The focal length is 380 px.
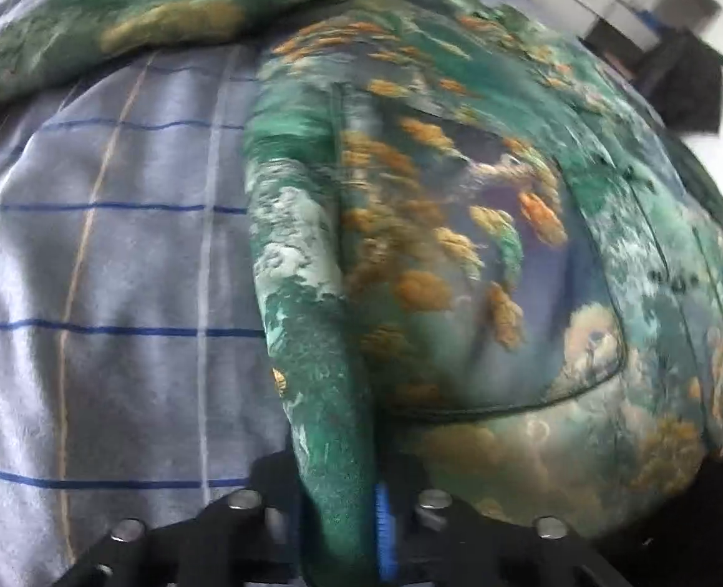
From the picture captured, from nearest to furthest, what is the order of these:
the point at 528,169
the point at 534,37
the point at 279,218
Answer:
the point at 279,218, the point at 528,169, the point at 534,37

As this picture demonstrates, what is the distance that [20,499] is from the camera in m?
0.072

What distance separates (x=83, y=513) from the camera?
3.08 inches

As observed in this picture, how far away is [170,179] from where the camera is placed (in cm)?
14.8

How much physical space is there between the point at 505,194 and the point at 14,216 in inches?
8.65

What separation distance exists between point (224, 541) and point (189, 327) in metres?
0.075

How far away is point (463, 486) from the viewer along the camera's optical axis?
0.374 feet

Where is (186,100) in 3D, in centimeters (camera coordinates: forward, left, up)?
(17.6, 9.1, 10.8)

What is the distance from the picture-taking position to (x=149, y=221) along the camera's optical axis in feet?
0.443

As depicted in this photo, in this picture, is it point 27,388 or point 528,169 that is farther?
point 528,169

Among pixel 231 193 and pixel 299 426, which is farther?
pixel 231 193

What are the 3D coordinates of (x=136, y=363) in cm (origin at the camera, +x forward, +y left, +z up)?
(10.7, 7.2, -2.1)

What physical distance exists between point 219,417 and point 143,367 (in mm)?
31

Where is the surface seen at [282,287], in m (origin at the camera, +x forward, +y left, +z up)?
(0.100, 0.021, 0.002)

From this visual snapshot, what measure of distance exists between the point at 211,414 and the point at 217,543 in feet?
0.170

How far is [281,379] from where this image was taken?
0.300ft

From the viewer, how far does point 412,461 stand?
0.092 meters

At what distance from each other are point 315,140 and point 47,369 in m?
0.126

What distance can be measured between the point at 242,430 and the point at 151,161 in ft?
0.417

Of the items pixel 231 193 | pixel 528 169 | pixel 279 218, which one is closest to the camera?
pixel 279 218

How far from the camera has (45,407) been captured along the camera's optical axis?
90mm

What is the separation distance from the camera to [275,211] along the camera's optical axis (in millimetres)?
114
